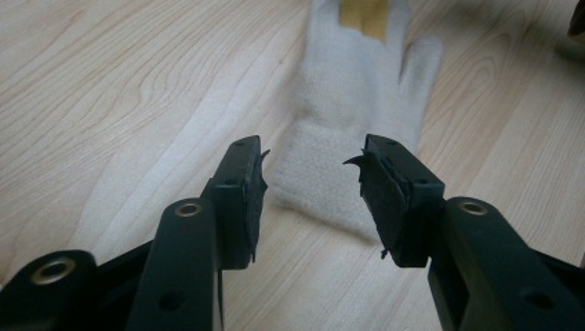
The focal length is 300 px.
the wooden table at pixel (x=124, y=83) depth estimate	7.3 in
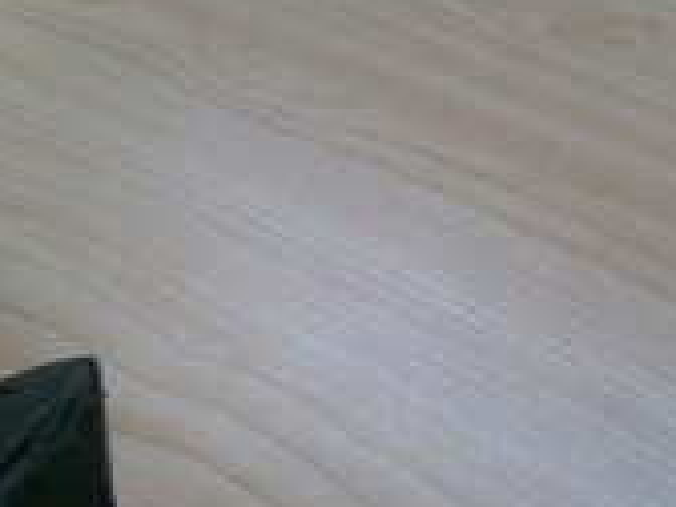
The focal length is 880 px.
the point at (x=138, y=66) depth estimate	12.4 in
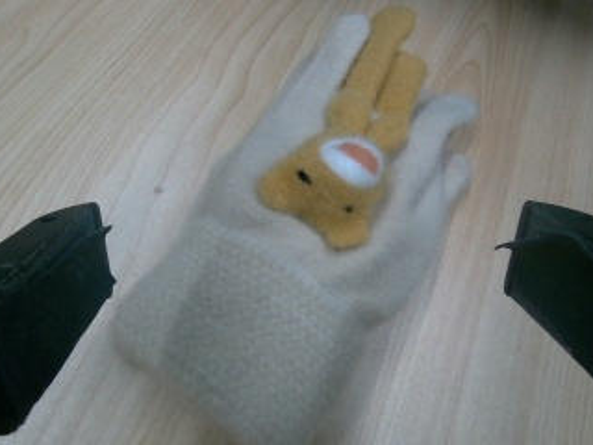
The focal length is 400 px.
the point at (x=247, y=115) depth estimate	8.2 in
